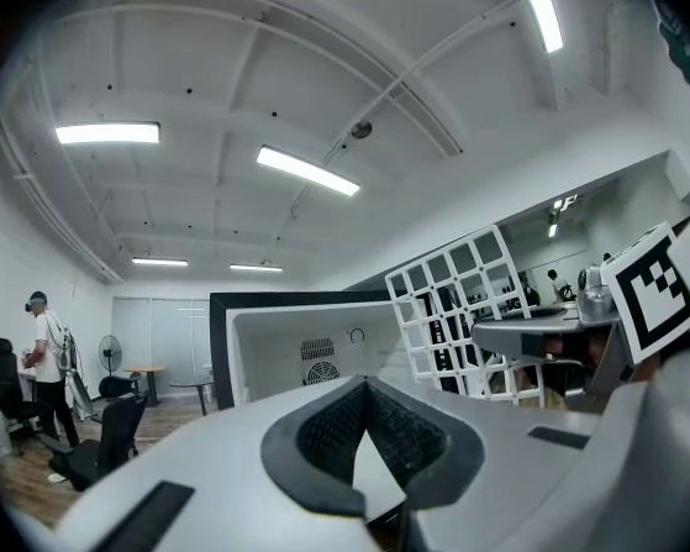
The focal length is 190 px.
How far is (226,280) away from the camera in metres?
4.785

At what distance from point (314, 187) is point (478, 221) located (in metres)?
2.699

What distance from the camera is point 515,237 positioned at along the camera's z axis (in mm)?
3981

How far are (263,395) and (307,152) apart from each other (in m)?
2.976

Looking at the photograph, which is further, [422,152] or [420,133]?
[422,152]

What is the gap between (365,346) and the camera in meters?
0.514

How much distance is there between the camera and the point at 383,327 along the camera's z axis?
48.8 cm

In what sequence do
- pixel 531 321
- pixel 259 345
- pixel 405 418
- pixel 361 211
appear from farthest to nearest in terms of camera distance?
pixel 361 211, pixel 259 345, pixel 531 321, pixel 405 418

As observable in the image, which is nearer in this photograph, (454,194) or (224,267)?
(454,194)

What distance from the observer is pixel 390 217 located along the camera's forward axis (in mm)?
3306

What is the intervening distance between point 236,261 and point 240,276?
19.04 inches

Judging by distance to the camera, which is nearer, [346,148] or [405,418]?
[405,418]

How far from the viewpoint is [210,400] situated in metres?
3.029

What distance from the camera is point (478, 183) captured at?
204.3 centimetres

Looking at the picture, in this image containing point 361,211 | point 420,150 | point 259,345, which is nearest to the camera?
point 259,345

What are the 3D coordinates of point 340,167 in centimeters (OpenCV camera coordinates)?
(-10.0, -176.8, 280.9)

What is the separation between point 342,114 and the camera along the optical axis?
1939mm

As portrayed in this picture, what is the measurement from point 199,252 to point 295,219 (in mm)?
3009

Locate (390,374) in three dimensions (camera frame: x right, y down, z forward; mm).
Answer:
(123, 272, 461)

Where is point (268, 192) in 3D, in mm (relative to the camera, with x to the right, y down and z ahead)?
(-1390, -1517, 3130)

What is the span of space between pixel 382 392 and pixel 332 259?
186.92 inches

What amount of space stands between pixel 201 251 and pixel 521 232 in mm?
8753

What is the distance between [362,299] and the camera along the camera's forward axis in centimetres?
31.8
